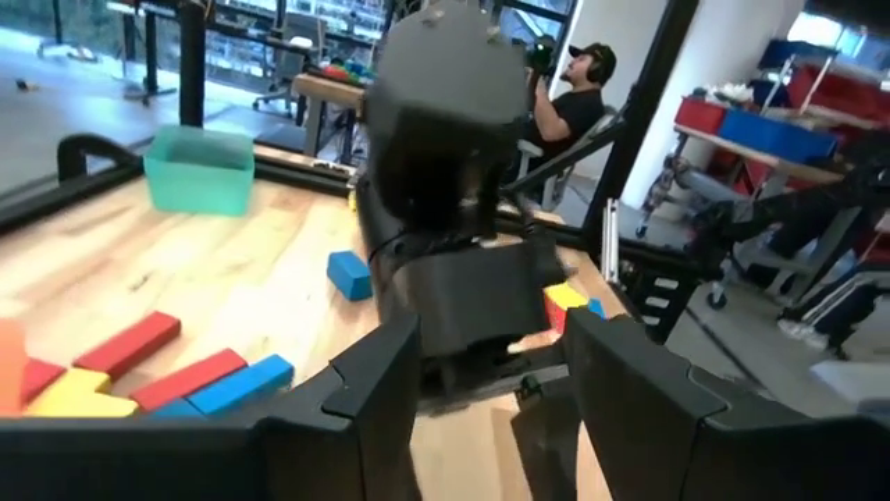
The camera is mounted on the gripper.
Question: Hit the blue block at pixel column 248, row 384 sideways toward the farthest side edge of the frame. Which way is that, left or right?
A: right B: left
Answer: A

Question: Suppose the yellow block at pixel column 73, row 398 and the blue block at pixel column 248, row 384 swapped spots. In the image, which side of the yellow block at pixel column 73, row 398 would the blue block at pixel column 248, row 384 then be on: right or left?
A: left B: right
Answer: A

